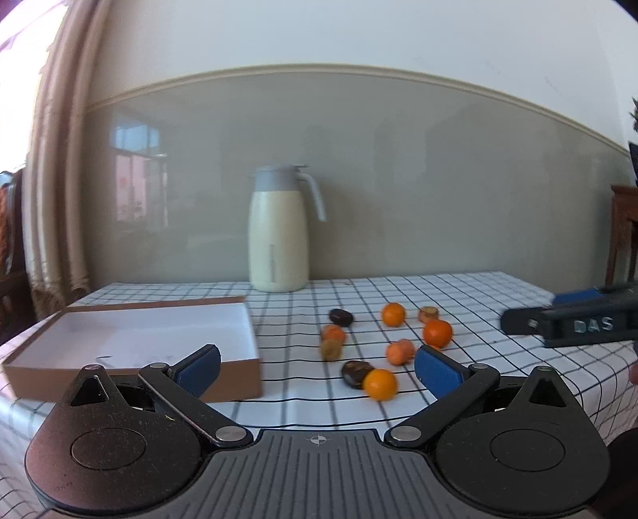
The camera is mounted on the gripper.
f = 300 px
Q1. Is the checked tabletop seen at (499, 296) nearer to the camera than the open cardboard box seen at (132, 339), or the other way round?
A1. The open cardboard box.

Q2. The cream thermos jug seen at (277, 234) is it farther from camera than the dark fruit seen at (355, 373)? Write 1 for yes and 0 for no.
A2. 1

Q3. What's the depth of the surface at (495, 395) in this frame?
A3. 8.0 cm.

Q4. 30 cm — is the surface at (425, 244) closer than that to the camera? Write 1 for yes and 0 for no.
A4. 0

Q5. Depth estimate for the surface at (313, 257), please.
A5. 74.3 cm.

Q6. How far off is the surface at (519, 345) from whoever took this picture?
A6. 35.5 cm.

